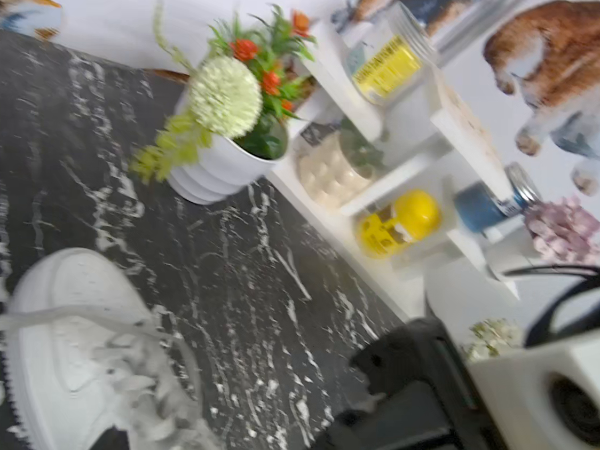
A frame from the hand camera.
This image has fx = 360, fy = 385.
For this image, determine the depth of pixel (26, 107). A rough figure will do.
0.31 metres

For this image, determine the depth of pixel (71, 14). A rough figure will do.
0.39 metres

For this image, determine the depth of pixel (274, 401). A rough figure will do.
0.38 metres

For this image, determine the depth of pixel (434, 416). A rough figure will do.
0.16 metres

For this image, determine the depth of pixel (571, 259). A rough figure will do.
0.50 metres

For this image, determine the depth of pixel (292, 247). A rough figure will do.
0.53 metres

